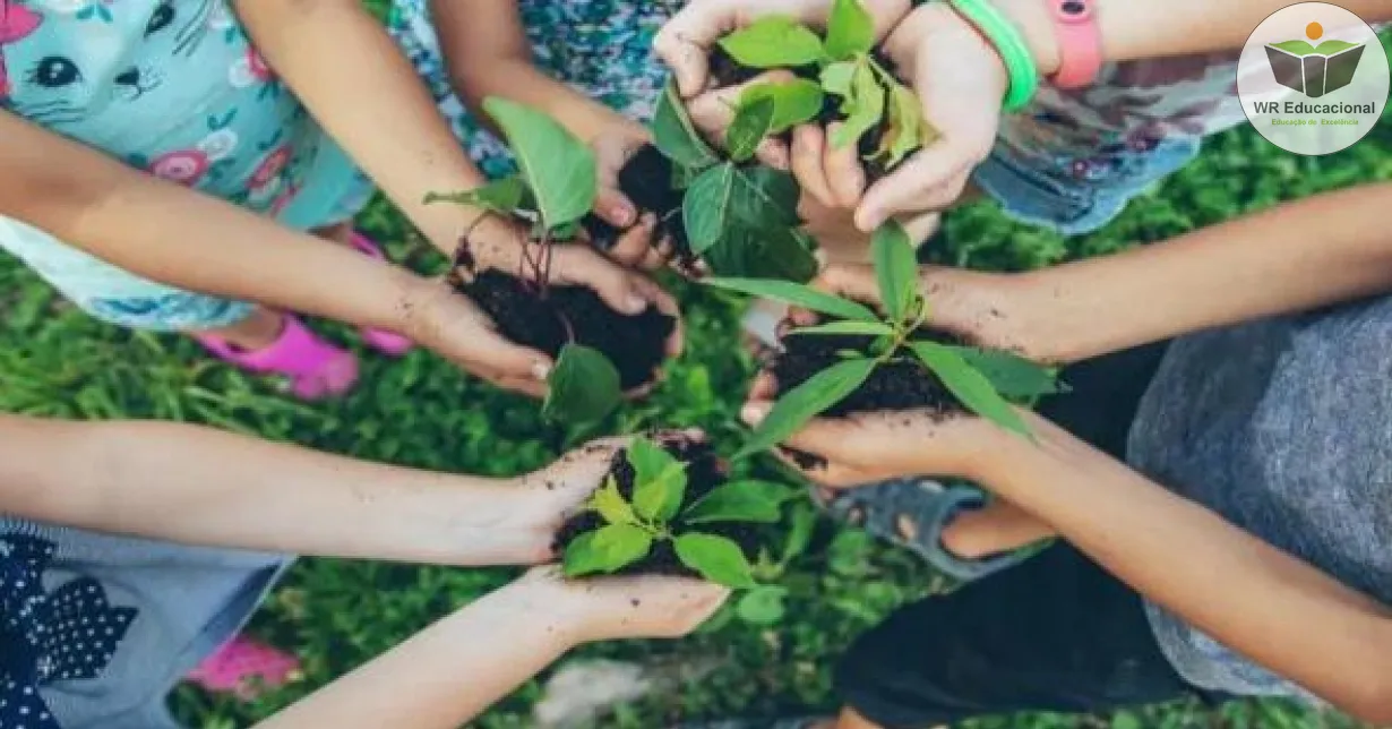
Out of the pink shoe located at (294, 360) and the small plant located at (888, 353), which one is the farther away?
Looks like the pink shoe.
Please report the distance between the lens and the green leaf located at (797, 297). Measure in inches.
Maybe 39.4 in.
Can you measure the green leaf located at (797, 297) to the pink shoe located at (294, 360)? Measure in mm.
725 mm
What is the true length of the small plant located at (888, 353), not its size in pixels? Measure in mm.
around 180 mm
